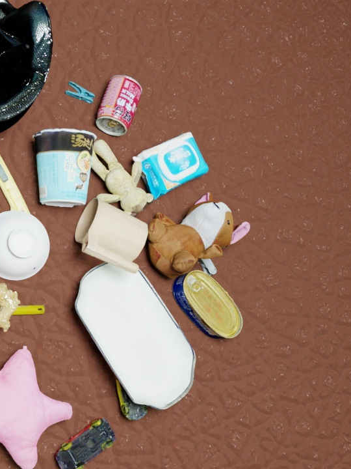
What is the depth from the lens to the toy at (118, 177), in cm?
108.6
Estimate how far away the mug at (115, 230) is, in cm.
103.0
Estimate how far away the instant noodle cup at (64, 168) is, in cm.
102.6
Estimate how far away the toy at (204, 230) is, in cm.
109.9
